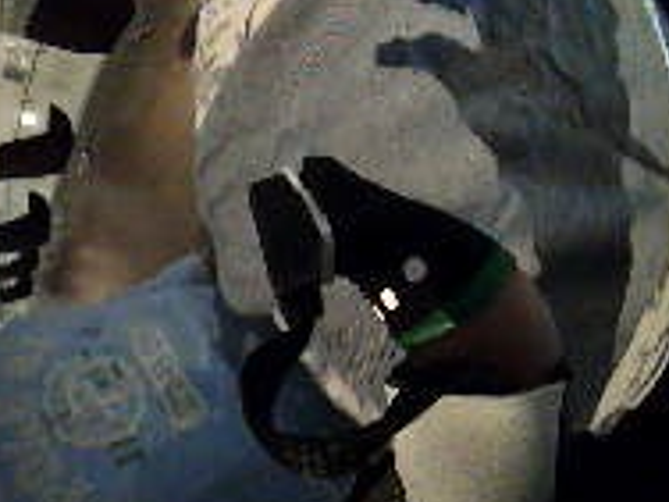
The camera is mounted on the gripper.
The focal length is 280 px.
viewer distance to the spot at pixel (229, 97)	21 centimetres
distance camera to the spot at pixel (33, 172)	154 centimetres
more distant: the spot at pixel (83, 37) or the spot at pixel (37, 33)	the spot at pixel (83, 37)
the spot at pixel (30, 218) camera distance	201 centimetres
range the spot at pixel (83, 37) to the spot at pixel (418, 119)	255 centimetres
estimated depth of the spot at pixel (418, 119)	17 centimetres
